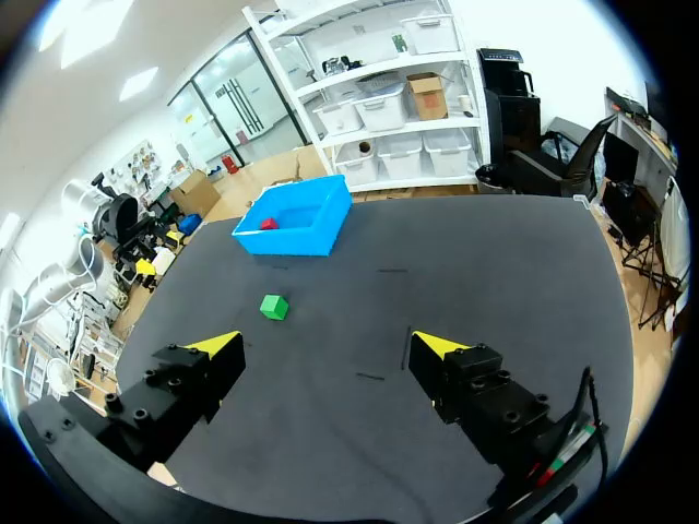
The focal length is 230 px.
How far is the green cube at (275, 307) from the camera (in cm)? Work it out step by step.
True size ≈ 4.6 cm
Edges: (261, 304), (289, 311)
Size in pixels = √((289 − 261)² + (311 − 304)²) = 29 px
Depth = focal length × true size ÷ size in pixels = 230 × 4.6 ÷ 29 = 36.5 cm
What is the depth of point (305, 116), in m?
1.34
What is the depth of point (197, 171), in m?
3.11
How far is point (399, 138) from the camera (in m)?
1.41
